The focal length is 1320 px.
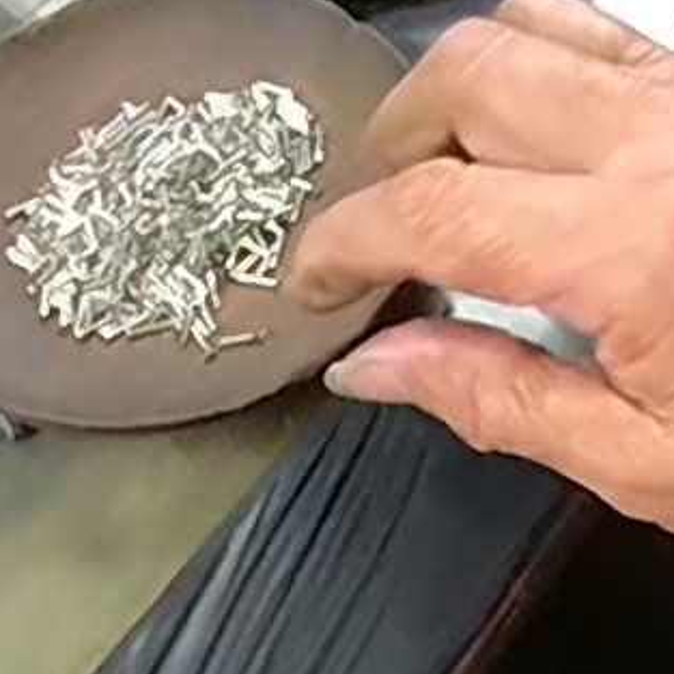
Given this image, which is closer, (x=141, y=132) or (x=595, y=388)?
(x=595, y=388)

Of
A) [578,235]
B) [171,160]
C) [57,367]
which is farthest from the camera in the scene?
[171,160]

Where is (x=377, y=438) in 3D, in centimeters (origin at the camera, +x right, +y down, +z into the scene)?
(0.8, 1.9, 24.5)

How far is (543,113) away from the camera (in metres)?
0.21

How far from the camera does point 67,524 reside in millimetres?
257

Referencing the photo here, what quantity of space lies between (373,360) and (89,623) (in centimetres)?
7.3

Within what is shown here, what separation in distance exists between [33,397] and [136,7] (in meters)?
0.10

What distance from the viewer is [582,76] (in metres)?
0.21

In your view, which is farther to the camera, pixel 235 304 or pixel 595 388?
pixel 235 304

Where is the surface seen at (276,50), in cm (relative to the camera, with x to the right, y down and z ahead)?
(-1.4, -6.5, 30.1)

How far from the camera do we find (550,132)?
21.1 cm

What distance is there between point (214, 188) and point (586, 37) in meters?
0.10

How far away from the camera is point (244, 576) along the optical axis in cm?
23.8

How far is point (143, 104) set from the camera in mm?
300

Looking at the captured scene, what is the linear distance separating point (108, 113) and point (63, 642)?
0.12 m

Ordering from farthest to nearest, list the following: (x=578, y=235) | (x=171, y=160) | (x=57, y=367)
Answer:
(x=171, y=160)
(x=57, y=367)
(x=578, y=235)

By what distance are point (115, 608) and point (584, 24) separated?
0.442 feet

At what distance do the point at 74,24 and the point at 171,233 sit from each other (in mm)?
63

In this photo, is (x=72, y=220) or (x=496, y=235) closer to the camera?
(x=496, y=235)

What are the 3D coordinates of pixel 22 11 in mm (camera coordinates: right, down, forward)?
(-79, -82, 338)

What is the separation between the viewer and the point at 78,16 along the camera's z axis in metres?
0.31

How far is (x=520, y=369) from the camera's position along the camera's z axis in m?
0.22

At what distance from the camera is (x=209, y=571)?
0.786ft
